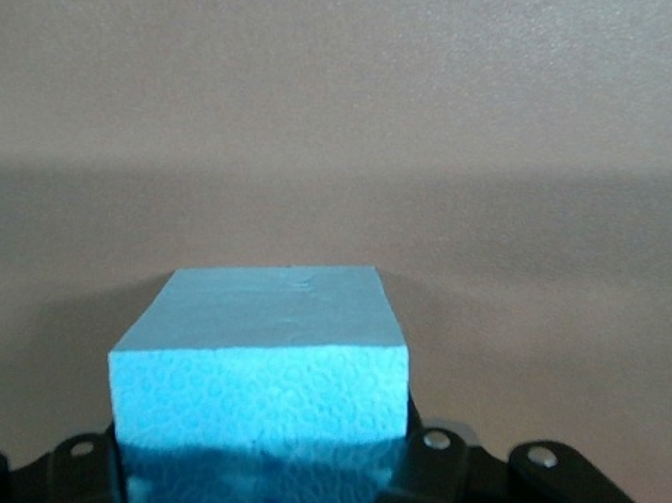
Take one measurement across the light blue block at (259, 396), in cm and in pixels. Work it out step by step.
Actual size ≈ 5.7 cm
Opposite edges: (112, 396), (406, 396)
Apparent size = 406 − 112 = 294 px
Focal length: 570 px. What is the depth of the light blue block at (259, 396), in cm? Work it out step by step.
Depth = focal length × actual size ÷ apparent size = 570 × 5.7 ÷ 294 = 11.1 cm
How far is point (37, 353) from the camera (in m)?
0.174
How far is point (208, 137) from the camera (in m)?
0.164
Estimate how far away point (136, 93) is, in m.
0.162
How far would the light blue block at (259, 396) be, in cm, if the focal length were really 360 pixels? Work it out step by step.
Depth = focal length × actual size ÷ apparent size = 360 × 5.7 ÷ 294 = 7.0 cm
